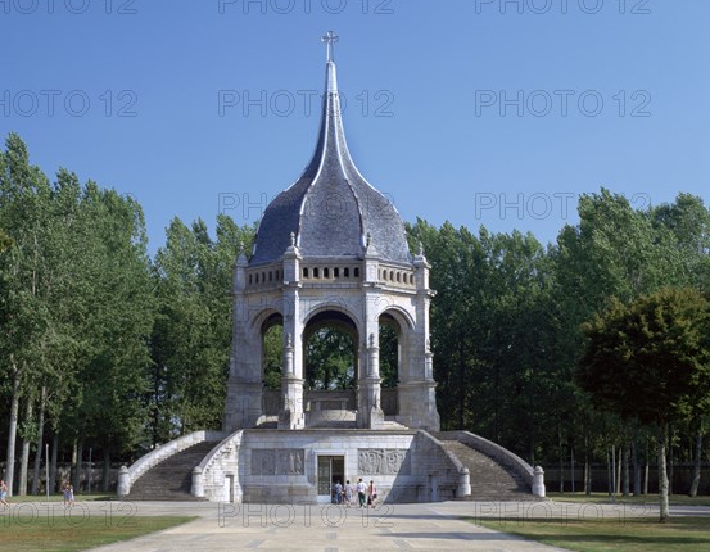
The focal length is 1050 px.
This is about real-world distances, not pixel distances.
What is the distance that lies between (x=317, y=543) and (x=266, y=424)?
34624mm

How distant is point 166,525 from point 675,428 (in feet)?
135

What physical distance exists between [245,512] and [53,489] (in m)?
27.8

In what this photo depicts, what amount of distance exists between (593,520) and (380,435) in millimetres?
19135

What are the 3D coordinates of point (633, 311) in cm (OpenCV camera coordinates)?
(1001, 127, 3782)

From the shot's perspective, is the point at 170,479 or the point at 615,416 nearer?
the point at 170,479

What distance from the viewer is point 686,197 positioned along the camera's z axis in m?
77.9

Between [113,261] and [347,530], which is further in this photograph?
[113,261]

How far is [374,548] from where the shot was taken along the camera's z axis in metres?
24.0

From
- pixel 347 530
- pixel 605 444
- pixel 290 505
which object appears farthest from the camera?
pixel 605 444

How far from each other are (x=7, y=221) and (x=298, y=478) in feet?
73.5

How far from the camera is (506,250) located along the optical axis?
79391 mm

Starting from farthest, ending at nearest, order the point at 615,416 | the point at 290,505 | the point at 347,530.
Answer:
the point at 615,416 → the point at 290,505 → the point at 347,530

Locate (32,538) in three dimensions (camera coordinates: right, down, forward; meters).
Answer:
(-8.50, 6.92, 27.55)

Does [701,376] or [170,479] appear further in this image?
[170,479]

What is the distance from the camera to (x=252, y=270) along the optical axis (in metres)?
61.5

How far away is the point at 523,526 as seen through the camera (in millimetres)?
32401

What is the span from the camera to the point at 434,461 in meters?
52.4

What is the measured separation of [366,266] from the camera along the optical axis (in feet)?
193

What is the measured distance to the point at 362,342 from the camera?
58105 millimetres

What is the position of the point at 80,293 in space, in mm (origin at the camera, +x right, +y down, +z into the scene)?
(-15748, 993, 60021)

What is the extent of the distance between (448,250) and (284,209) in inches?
815

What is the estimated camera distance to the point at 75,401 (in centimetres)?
6181
